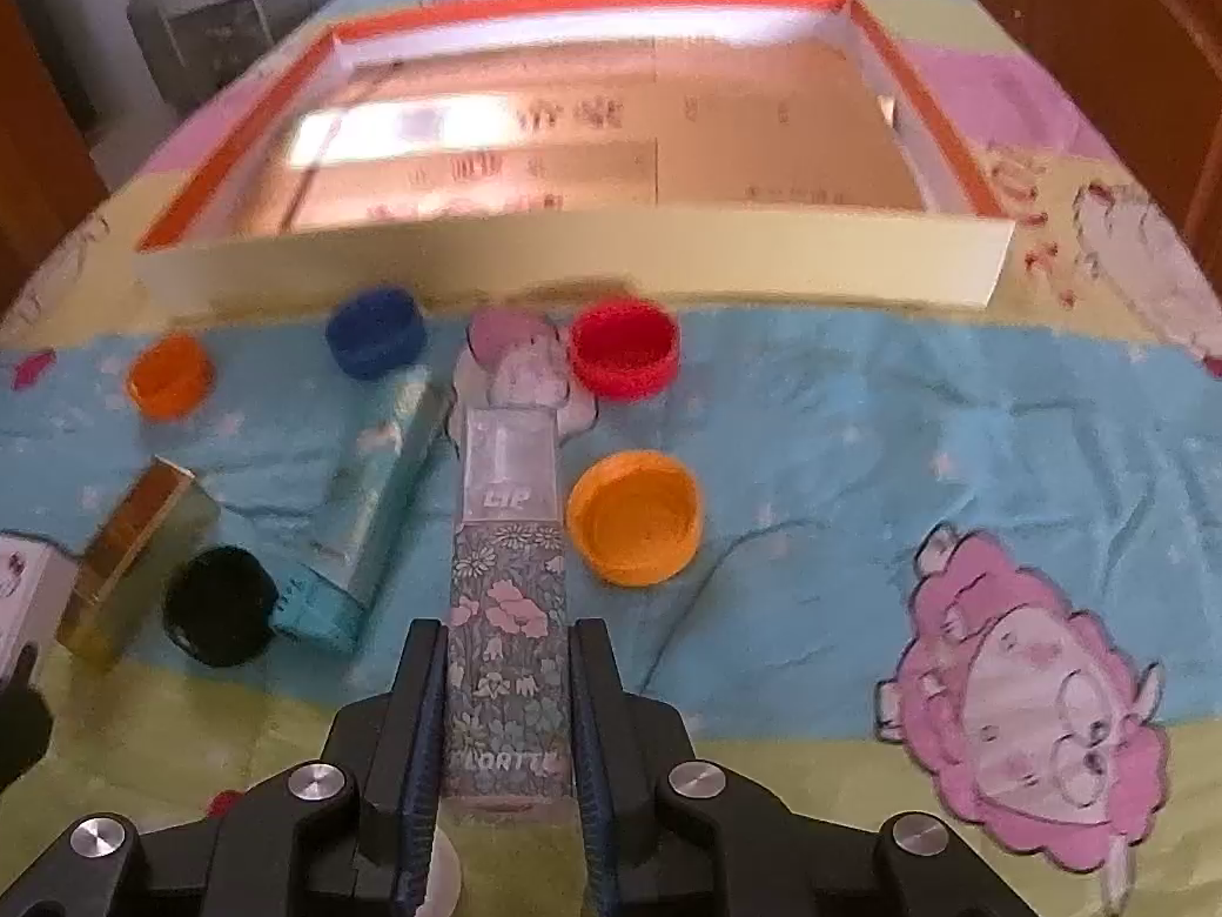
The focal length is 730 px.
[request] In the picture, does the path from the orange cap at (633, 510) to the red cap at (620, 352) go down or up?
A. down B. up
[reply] B. up
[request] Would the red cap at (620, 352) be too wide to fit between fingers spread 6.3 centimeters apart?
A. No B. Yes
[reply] A. No
